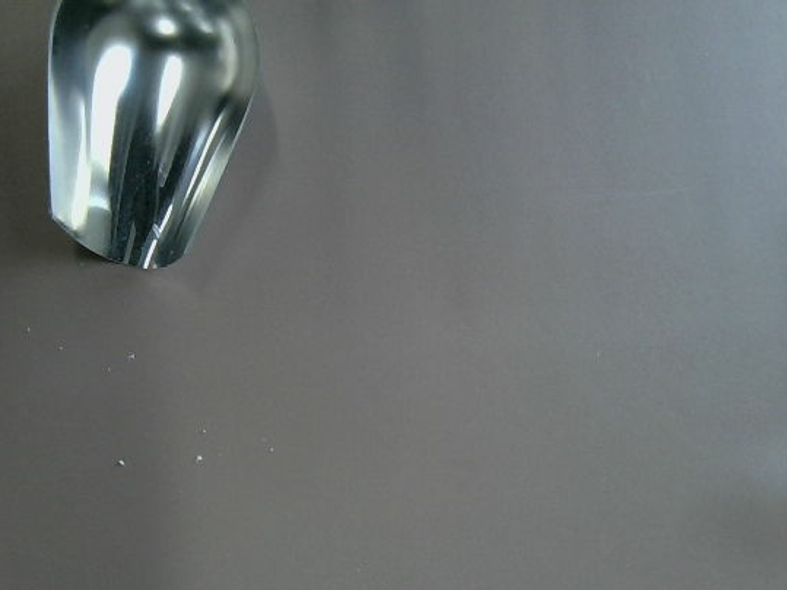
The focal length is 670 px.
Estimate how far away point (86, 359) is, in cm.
34.8
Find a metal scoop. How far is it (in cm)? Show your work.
Location: (151, 76)
Opposite edges: (50, 134), (237, 134)
Span in pixels = 237 - 50 = 187 px
Real span ≈ 8.7 cm
Distance = focal length · real span / span in pixels = 670 · 8.7 / 187 = 31.2 cm
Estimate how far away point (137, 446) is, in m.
0.35
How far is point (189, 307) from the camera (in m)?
0.35
